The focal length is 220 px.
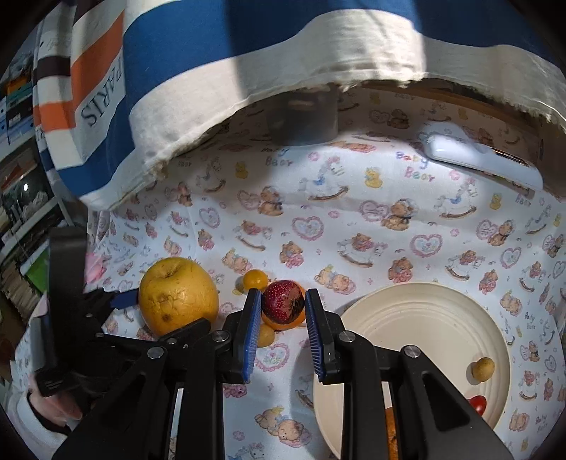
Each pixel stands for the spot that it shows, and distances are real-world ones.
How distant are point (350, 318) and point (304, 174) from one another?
0.456 ft

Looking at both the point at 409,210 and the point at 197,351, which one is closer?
the point at 197,351

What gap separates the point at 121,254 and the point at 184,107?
1.360 ft

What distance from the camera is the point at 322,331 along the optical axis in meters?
0.081

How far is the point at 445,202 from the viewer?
0.157 meters

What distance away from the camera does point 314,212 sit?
0.724 feet

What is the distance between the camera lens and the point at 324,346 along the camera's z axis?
72 millimetres

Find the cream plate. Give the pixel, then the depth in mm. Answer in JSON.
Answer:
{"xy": [407, 311], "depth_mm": 186}

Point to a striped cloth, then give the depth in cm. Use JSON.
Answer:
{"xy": [212, 71], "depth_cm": 11.0}

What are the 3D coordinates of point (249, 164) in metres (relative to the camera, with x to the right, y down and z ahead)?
(-0.035, -0.076, 0.213)

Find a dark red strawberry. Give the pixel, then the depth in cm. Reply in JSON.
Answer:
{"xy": [283, 302], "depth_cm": 11.6}

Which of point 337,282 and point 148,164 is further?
point 337,282

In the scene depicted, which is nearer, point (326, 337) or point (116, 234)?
point (326, 337)

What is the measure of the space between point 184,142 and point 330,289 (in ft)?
0.678

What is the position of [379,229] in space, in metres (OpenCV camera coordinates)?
(0.097, -0.009, 0.204)

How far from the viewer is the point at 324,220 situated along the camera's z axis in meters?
0.222

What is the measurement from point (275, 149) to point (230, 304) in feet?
0.582

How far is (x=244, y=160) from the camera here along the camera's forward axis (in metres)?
0.215

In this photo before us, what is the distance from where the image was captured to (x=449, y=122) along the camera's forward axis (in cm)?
19.3

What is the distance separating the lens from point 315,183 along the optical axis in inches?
7.74
